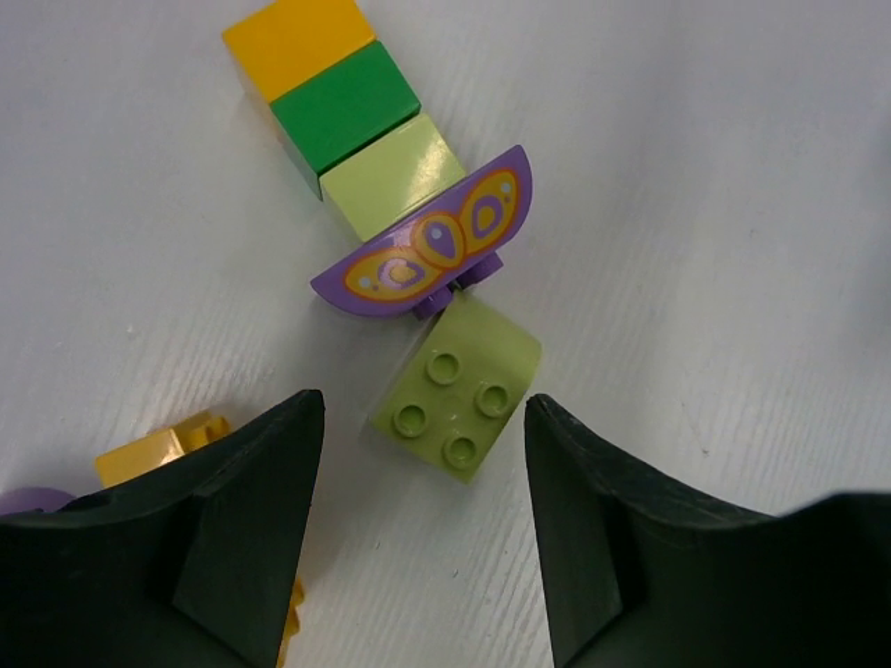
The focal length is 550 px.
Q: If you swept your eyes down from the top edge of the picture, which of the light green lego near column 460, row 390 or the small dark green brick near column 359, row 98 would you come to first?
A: the small dark green brick
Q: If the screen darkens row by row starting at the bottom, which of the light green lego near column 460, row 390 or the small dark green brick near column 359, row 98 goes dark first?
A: the light green lego
